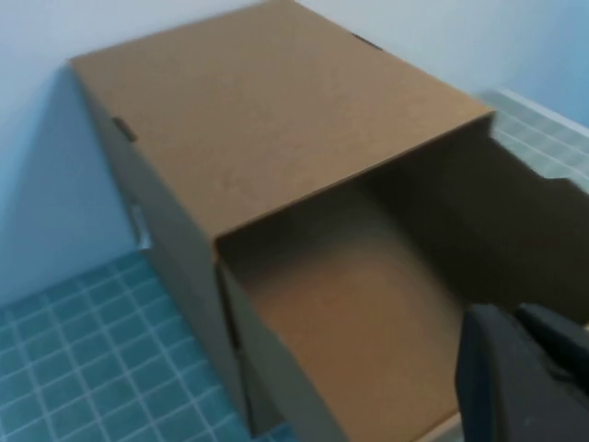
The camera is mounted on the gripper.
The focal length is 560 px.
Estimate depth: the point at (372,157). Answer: ~0.437 meters
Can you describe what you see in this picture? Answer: A partly open brown box stands on a green surface with a pale grid, against a plain light blue background, with part of a dark gripper at the lower right.
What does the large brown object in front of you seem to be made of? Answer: Cardboard.
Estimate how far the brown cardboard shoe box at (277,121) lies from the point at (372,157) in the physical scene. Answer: ~0.095 meters
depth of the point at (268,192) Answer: ~0.411 meters
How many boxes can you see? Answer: There is one box.
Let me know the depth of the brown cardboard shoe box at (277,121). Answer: ~0.482 meters
